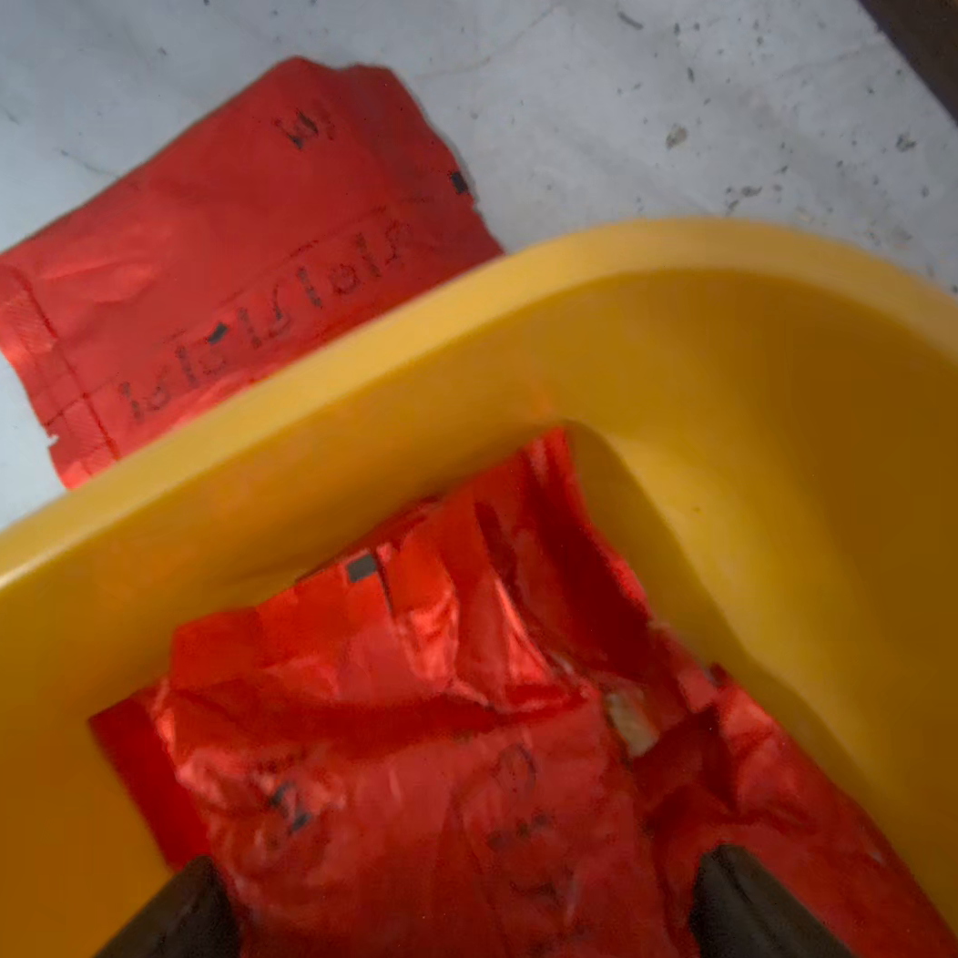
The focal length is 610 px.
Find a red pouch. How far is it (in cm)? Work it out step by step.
Pixel: (300, 214)
Endpoints: (13, 365), (433, 134)
Apparent span = √((433 - 13)² + (365 - 134)²) = 479 px
True span ≈ 10.2 cm
Distance from the camera = focal length × true span / apparent span = 610 × 10.2 / 479 = 13.0 cm
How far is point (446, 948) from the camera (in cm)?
8.0
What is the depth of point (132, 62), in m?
0.143
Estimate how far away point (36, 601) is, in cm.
7.4
